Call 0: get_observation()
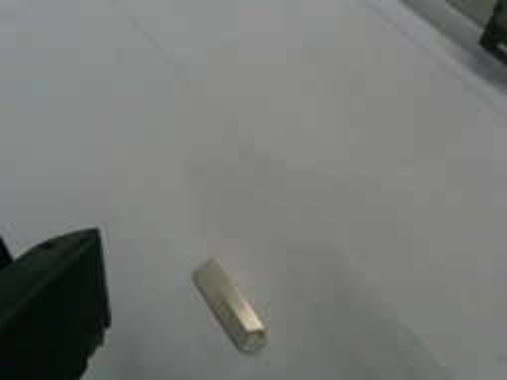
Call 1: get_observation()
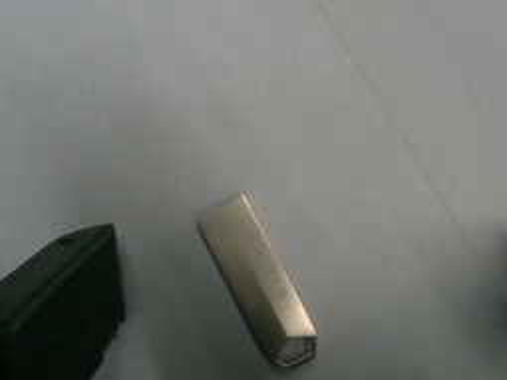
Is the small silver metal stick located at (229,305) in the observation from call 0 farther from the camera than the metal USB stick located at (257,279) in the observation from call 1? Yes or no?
Yes

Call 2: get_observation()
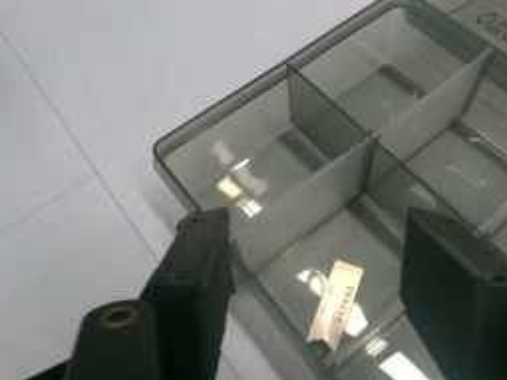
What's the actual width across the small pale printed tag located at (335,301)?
12 mm

